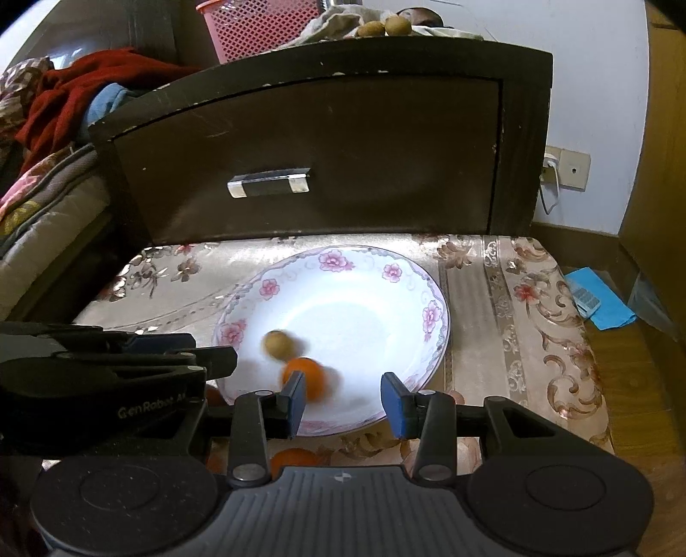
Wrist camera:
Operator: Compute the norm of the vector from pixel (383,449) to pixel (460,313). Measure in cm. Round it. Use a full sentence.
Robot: The segment joining pixel (383,449) and pixel (460,313) has a length of 13 centimetres.
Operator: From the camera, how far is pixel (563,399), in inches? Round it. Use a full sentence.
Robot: In this image, the depth of pixel (563,399) is roughly 7 inches.
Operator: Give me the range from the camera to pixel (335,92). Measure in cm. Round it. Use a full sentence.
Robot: Pixel (335,92) lies at roughly 23 centimetres from the camera.
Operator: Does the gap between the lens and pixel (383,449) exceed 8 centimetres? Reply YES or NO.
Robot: YES
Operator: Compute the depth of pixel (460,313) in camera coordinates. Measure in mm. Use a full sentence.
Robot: The camera sees pixel (460,313) at a depth of 253 millimetres.
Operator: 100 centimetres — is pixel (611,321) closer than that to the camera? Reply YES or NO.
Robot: YES
